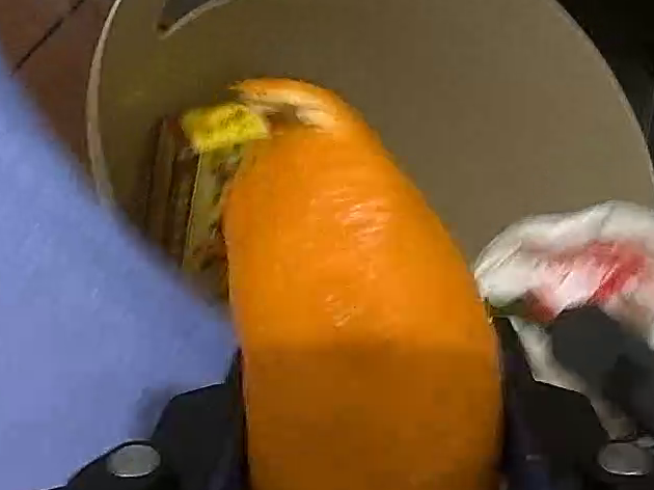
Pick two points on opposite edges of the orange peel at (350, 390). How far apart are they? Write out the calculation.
Real size ≈ 4.1 cm
Edges: (242, 400), (501, 377)
Size in the image = √((501 - 242)² + (400 - 377)²) = 260 px
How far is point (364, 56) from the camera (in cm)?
30.0
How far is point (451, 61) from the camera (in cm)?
29.4
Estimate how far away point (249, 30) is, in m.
0.272
